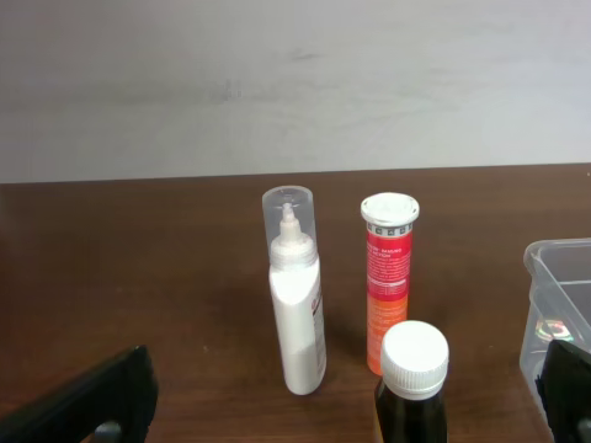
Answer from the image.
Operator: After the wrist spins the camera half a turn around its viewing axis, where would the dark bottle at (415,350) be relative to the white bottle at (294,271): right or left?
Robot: Left
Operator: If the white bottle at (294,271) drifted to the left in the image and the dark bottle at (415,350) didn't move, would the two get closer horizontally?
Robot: No
